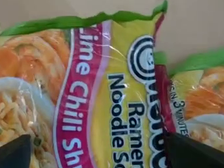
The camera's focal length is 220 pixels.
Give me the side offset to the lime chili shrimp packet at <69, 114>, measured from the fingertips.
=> Looks like 0.6in left.
